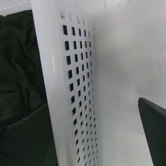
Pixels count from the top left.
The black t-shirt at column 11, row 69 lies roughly 12 cm from the fingertips.
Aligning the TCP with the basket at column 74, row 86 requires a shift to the left.
